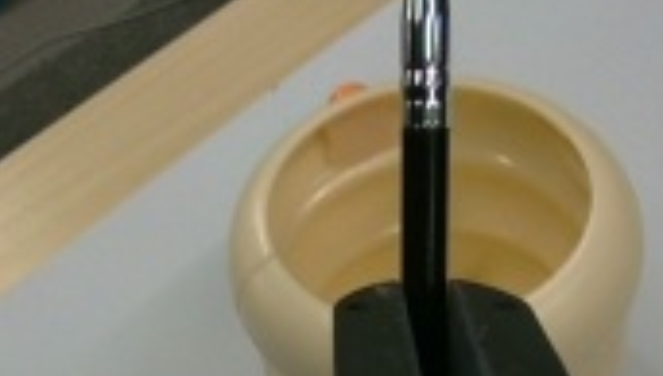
direct distance pixel column 79, row 234–pixel column 246, row 13 (m): 0.165
viewer distance to pixel column 459, row 102 (m): 0.236
pixel column 87, row 145 camera range (m): 0.426
nearer to lens (pixel column 160, row 312 / pixel column 246, row 13): pixel column 160, row 312
which nearer pixel column 374, row 238 vs pixel column 618, row 296: pixel column 618, row 296
distance from camera to pixel column 79, row 234 (m): 0.385
